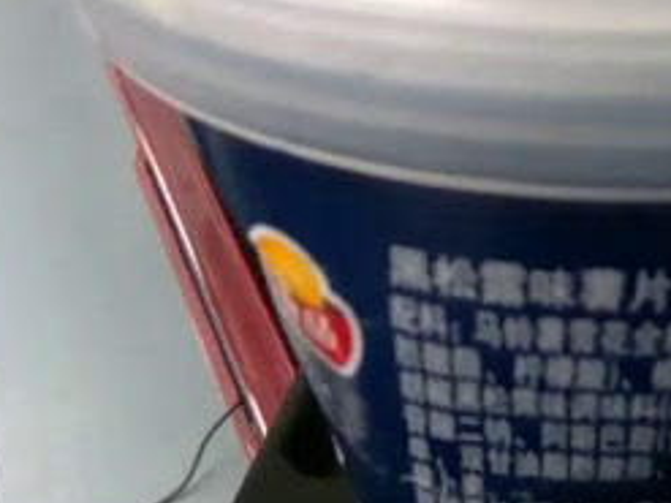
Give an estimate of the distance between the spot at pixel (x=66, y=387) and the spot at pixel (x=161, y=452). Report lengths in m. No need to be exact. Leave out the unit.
0.2
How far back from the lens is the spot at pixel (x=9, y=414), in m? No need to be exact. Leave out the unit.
1.5
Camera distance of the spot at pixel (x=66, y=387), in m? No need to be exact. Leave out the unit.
1.5
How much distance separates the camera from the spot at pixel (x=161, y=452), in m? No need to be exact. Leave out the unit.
1.3
